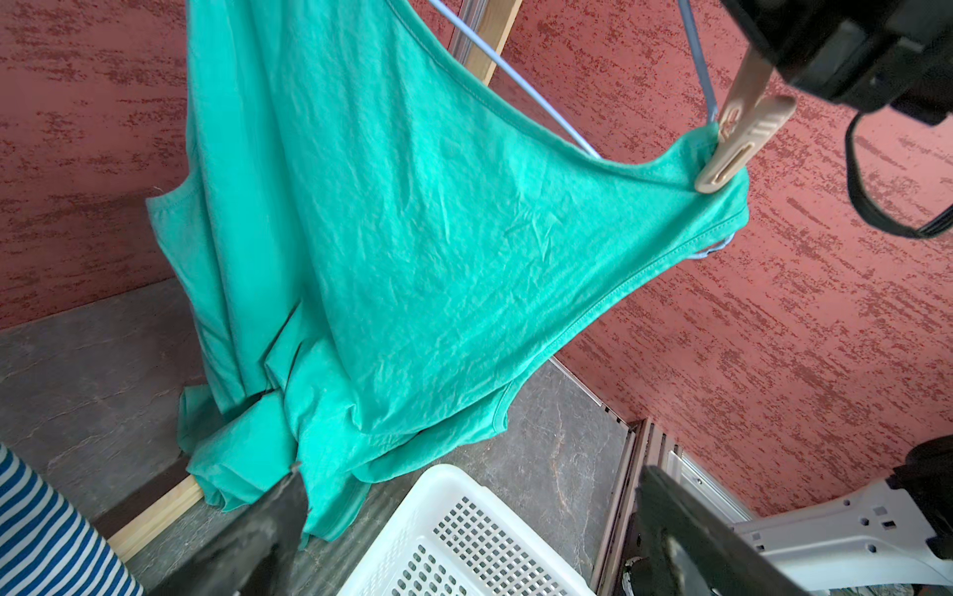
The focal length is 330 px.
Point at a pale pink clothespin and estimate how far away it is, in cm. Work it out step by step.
Location: (742, 139)
Edge pixels: (717, 115), (770, 139)
Apparent size = sqrt((770 - 717)^2 + (139 - 115)^2) = 58 px
Physical size: about 2.8 cm
Depth = focal length * physical size / apparent size = 330 * 2.8 / 58 = 15.9 cm
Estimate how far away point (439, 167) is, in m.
0.228
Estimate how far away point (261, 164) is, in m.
0.242
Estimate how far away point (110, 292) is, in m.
0.443
